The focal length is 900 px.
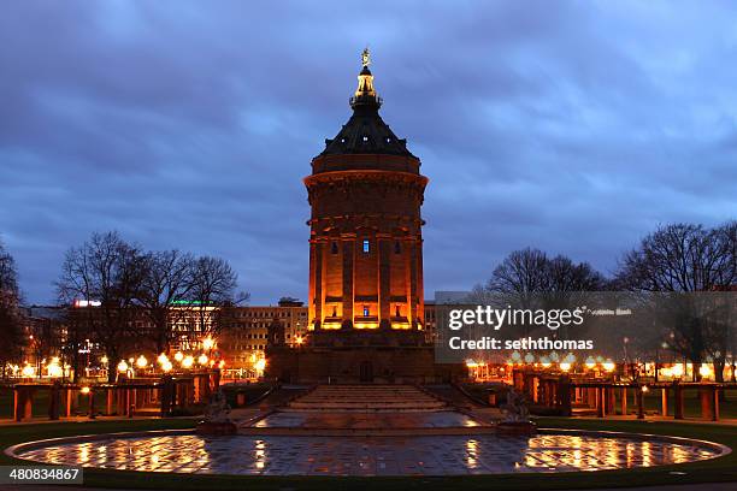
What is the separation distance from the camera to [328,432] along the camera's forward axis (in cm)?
4153

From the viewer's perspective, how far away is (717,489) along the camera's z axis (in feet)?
75.2

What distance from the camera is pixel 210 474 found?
26.6 m

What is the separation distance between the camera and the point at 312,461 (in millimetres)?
30734

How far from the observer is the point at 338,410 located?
60.4m

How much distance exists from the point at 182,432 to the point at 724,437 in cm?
2439

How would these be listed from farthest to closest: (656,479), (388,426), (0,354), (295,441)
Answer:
(0,354), (388,426), (295,441), (656,479)

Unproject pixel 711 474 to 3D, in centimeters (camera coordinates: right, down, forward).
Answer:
(973, 652, 2567)

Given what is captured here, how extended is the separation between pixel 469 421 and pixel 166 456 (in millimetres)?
21899

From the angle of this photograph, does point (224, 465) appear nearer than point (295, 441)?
Yes

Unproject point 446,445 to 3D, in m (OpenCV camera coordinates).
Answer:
(3.12, 8.06, 36.31)

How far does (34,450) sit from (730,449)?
26122mm

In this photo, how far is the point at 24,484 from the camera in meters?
23.7

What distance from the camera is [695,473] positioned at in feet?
85.5

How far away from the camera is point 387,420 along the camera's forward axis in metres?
50.2

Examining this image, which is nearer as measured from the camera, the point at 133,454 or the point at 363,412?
the point at 133,454

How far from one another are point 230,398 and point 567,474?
48204 mm

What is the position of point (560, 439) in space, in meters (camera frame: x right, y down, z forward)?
(8.43, 8.53, 39.66)

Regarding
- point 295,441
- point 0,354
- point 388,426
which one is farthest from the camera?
point 0,354

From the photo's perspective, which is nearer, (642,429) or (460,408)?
(642,429)

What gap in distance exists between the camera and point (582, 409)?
201 feet

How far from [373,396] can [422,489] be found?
4822 cm

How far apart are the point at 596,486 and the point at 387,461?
27.5 ft
